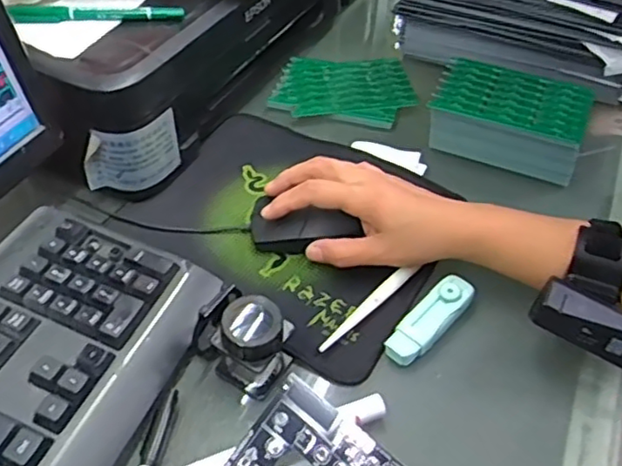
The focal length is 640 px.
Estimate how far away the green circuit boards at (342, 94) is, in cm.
65.4
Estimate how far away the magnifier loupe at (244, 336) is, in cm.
41.3
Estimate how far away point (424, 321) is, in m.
0.44
